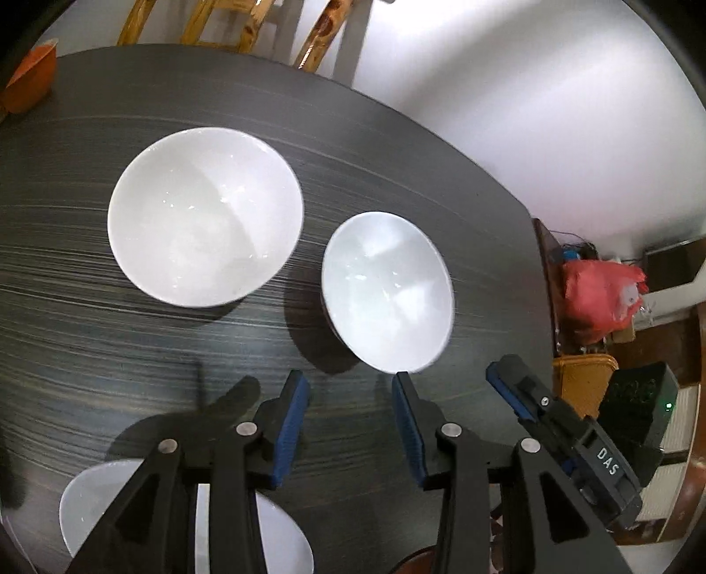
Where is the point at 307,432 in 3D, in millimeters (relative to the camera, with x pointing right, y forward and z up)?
(-31, 188, -97)

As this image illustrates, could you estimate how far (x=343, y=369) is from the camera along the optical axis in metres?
0.21

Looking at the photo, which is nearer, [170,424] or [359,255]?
[170,424]

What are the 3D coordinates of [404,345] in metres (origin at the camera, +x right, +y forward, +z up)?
(0.043, 0.203, -0.031)

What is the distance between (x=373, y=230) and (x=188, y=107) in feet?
0.71

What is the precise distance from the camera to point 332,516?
0.596ft

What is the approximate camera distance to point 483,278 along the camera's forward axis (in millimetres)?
347

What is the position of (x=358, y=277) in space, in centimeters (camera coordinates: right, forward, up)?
(0.9, 21.1, 2.1)

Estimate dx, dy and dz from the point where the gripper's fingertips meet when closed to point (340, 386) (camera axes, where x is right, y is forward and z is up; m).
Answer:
(-0.006, 0.079, -0.030)

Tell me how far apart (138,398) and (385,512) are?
0.24 meters

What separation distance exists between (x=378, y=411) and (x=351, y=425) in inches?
1.16

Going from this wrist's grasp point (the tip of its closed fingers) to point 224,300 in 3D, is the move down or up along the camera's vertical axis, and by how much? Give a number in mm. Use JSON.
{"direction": "up", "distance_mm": 37}

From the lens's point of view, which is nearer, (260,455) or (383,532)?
(260,455)

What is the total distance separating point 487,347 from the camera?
327mm

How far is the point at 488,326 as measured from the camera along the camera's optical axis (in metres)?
0.34

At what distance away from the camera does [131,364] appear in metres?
0.13

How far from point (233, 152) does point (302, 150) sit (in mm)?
103

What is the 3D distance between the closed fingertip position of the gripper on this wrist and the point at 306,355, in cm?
7.6

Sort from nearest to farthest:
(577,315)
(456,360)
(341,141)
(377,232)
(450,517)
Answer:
1. (450,517)
2. (377,232)
3. (341,141)
4. (456,360)
5. (577,315)

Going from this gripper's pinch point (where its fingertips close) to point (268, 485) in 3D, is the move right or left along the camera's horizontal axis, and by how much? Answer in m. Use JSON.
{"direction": "left", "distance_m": 0.023}

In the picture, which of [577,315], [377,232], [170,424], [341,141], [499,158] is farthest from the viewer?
[577,315]

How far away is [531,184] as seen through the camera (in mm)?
647

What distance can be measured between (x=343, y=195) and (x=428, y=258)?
102 millimetres

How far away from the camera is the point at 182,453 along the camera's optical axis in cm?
6.2

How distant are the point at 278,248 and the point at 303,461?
0.510 ft

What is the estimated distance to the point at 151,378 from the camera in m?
0.14

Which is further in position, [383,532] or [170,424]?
[383,532]
